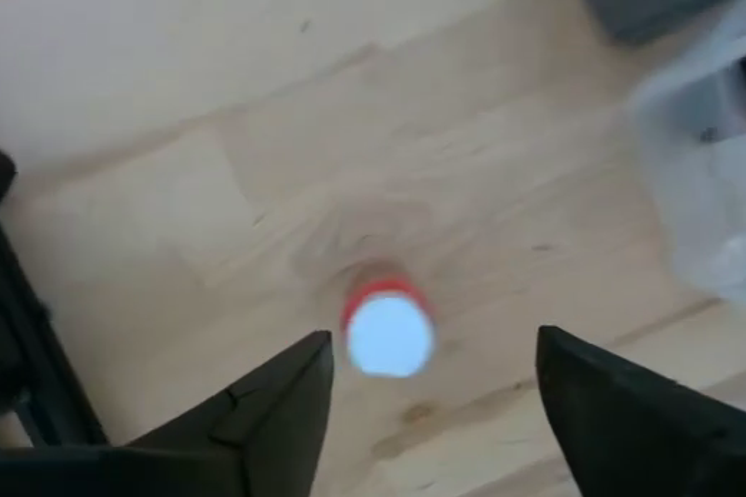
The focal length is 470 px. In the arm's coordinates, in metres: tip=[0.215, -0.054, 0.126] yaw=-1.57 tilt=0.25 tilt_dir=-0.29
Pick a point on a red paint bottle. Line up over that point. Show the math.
Red paint bottle: at (388, 328)
Spot straight below the gripper: (410, 306)
Error right in the picture ≈ -0.007 m
Error up in the picture ≈ -0.008 m
Picture right, in the arm's axes = (cos(yaw), sin(yaw)) = (cos(-1.57), sin(-1.57)) = (0.001, -1.000)
Picture up, in the arm's axes = (-sin(yaw), cos(yaw)) = (1.000, 0.001)
Move = error right · picture right + error up · picture up = -0.007 · (0.001, -1.000) + (-0.008) · (1.000, 0.001) = (-0.008, 0.007) m
Goal = tip + move = (0.215, -0.054) + (-0.008, 0.007) = (0.207, -0.047) m
Length of the move = √((-0.008)² + 0.007²) = 0.011 m
Lined up already (within 0.02 m)? 0.011 < 0.02, so yes
